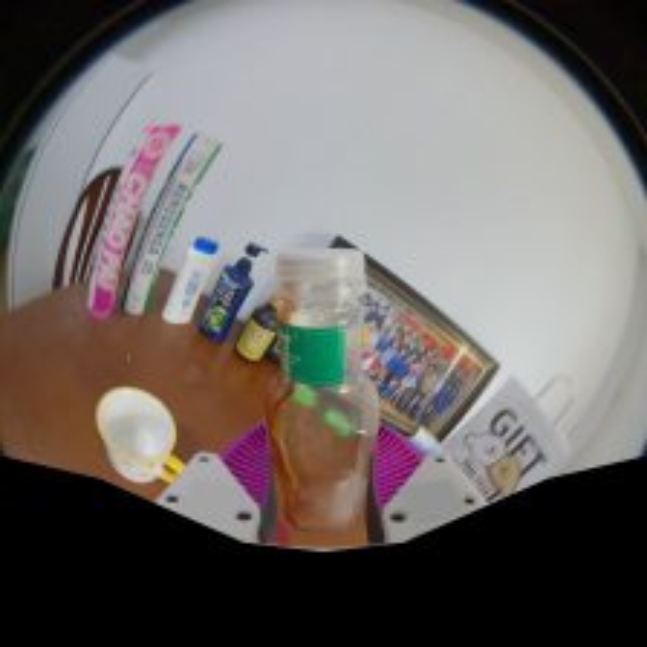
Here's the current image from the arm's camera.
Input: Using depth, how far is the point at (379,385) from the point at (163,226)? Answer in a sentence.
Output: From the point at (379,385) to the point at (163,226) it is 0.622 m.
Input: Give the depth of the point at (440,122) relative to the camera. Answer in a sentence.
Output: By my estimate, the point at (440,122) is 0.482 m from the camera.
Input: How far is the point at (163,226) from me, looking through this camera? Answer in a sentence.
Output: The camera sees the point at (163,226) at a depth of 0.367 m.
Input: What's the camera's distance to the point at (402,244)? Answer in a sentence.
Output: From the viewpoint of this photo, the point at (402,244) is 0.615 m away.
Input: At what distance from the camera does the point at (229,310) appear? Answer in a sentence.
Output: The point at (229,310) lies at roughly 0.515 m from the camera.
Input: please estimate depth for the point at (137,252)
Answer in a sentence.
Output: In this image, the depth of the point at (137,252) is roughly 0.375 m.
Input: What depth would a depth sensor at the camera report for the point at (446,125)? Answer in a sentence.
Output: Measured from the camera, the point at (446,125) is 0.482 m away.
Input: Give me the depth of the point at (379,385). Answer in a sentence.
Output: From where the picture was taken, the point at (379,385) is about 0.642 m away.
